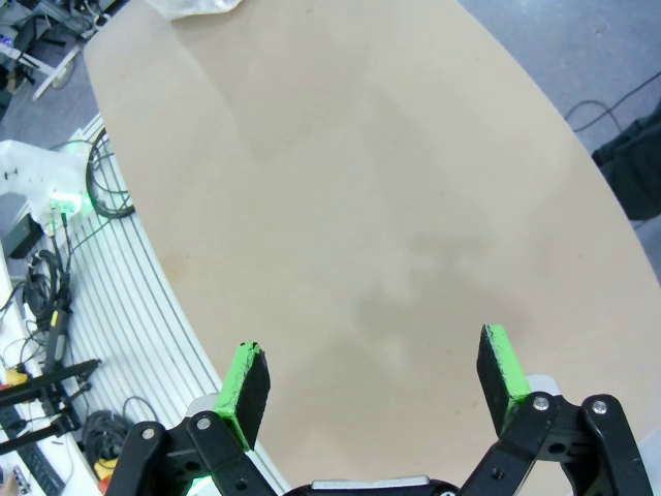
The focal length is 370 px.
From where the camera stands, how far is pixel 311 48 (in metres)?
0.51

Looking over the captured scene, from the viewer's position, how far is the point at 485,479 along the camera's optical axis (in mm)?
63

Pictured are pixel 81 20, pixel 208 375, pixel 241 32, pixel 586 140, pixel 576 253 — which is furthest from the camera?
pixel 81 20

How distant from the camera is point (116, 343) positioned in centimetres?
72.2

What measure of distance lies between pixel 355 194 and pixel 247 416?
15.78 inches

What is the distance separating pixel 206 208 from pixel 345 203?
8.11 inches

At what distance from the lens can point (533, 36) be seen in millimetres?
1265

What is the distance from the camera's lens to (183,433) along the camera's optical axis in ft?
0.29

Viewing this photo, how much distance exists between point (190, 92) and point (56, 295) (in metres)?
0.60

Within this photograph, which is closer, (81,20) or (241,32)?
(241,32)

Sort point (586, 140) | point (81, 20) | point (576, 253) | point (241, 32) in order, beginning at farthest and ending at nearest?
1. point (81, 20)
2. point (586, 140)
3. point (241, 32)
4. point (576, 253)

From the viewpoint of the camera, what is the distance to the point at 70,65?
168.0cm

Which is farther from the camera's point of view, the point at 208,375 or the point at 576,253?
the point at 208,375

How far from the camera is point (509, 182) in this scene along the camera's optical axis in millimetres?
441

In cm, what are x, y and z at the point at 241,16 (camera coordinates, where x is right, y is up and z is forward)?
(-15.4, 40.8, 53.5)

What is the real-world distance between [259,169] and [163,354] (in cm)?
44.4

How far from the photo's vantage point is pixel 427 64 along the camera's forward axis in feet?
1.54

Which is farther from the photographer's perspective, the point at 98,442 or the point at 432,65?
the point at 98,442

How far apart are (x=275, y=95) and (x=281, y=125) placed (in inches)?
2.04

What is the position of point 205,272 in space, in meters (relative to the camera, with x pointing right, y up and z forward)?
(-0.183, -0.024, 0.521)

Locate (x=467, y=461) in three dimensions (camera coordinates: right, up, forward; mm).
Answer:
(186, -282, 436)

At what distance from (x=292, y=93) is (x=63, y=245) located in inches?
27.08

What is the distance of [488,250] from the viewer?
44.4cm
